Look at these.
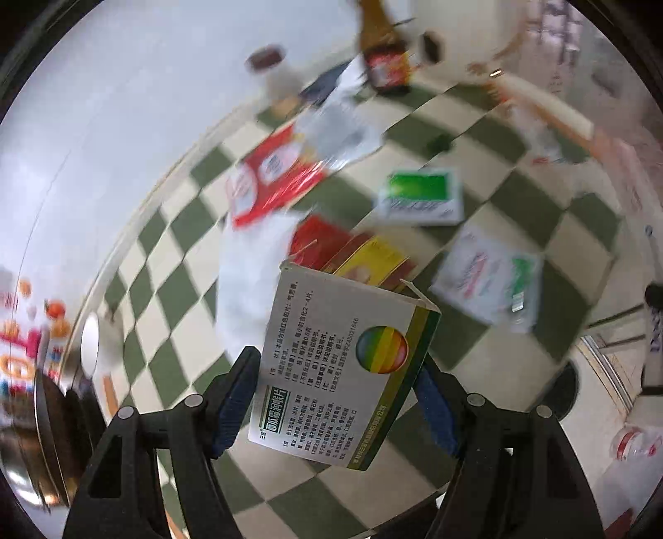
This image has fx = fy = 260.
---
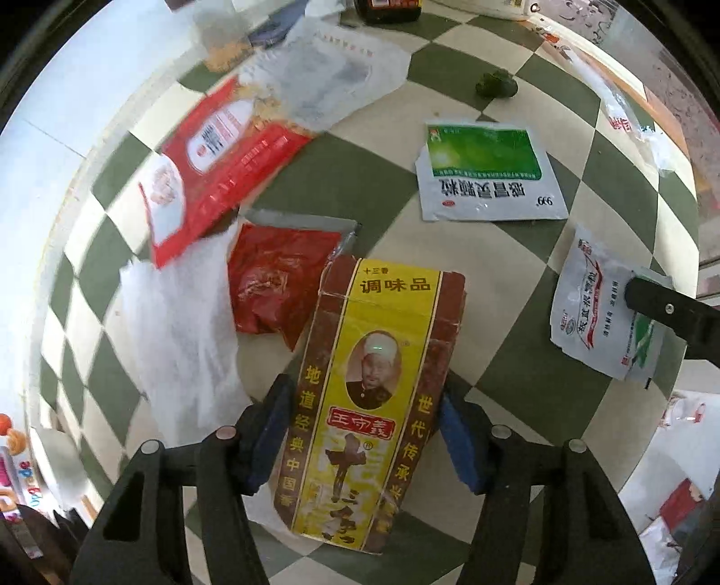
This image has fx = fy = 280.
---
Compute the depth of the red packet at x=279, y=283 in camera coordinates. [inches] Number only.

4.8

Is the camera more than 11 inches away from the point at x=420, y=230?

No

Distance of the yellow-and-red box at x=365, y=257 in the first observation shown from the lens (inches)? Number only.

8.2

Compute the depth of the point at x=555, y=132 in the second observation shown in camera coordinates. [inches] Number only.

4.6

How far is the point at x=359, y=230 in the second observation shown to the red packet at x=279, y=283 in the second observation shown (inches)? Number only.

1.8

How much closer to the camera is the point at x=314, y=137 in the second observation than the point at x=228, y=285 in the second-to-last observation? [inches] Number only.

4.6

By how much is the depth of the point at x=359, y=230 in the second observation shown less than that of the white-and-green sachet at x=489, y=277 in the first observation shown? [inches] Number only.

2.3

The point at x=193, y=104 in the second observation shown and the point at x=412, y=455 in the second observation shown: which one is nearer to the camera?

point at x=412, y=455 in the second observation shown

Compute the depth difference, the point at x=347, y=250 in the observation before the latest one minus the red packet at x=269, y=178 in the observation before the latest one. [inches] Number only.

-3.2

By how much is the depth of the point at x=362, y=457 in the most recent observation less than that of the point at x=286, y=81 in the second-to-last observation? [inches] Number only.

11.1

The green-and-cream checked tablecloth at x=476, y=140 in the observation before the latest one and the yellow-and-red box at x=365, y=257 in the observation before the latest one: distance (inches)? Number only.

8.5

